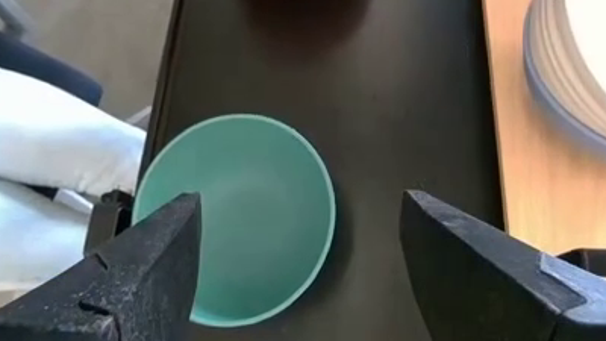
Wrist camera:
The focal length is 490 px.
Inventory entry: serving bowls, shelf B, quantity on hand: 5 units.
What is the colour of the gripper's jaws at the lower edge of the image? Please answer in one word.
Black
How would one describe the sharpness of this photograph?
The photograph is somewhat soft and lacks fine detail.
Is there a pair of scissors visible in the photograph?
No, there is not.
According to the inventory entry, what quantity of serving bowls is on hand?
The quantity on hand is 5 units.
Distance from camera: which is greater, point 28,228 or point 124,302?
point 28,228
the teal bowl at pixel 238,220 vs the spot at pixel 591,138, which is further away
teal bowl
